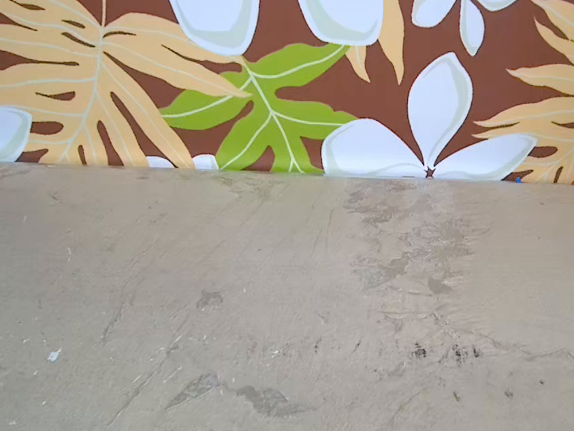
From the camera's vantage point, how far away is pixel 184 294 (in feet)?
1.08

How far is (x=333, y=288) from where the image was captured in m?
0.32

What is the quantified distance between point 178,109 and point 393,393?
14.25 inches

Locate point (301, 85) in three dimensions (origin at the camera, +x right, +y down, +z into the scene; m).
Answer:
(0.021, -0.115, 0.480)

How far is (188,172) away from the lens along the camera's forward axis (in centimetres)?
48.1

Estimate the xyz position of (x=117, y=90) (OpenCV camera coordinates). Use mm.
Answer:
(-149, -105, 511)

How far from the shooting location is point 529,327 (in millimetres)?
269

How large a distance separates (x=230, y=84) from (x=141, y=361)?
287mm

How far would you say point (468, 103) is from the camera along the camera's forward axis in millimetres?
460

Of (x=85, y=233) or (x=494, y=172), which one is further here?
(x=494, y=172)

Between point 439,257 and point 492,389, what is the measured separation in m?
0.13

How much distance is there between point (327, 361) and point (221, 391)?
0.06 metres

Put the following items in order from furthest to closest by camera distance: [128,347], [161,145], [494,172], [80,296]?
[161,145]
[494,172]
[80,296]
[128,347]

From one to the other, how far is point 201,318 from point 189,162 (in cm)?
25.7

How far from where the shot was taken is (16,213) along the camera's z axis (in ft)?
1.41

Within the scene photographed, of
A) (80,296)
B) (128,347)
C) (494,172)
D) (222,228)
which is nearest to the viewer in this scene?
(128,347)

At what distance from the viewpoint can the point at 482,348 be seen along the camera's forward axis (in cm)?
26.0

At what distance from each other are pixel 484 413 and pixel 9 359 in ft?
0.86

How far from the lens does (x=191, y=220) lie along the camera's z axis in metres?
0.41

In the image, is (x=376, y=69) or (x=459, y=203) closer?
(x=459, y=203)

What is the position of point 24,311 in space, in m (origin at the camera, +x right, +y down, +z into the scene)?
(-0.154, 0.059, 0.326)

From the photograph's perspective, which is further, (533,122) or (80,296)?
(533,122)

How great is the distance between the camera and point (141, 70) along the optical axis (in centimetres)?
49.9
